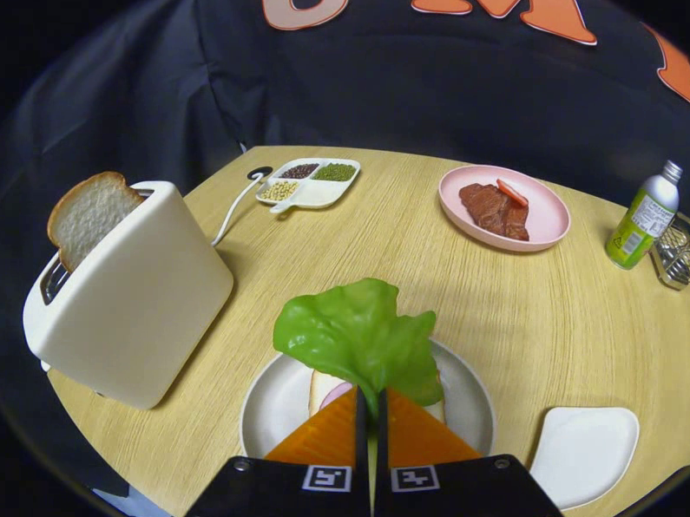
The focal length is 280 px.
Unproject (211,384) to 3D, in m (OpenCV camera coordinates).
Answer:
(-0.135, 0.137, 0.231)

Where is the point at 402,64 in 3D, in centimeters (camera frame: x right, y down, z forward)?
(10.8, -49.2, 47.3)

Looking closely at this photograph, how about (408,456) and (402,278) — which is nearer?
(408,456)

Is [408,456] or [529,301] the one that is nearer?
[408,456]

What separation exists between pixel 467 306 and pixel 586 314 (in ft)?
0.523

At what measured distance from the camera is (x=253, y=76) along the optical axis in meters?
0.681

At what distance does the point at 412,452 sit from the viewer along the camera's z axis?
0.074 meters

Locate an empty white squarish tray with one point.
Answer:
(583, 451)

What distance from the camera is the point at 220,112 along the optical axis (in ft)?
2.430

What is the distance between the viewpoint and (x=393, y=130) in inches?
24.69

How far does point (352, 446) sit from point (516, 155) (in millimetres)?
655

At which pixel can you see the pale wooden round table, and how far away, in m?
[418,300], 0.287 m

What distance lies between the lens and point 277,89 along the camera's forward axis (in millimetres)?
696

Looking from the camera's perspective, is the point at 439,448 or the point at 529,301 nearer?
the point at 439,448

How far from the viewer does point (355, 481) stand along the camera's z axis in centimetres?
5.7

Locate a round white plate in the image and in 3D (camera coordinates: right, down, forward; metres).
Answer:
(272,404), at (-0.063, 0.134, 0.198)

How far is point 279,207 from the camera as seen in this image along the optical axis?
0.398m

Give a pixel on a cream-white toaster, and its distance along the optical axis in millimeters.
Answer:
(132, 300), 182 millimeters

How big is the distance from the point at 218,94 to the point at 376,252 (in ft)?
2.700

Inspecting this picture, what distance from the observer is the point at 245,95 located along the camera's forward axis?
2.433 feet

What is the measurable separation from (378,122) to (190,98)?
1.965 ft
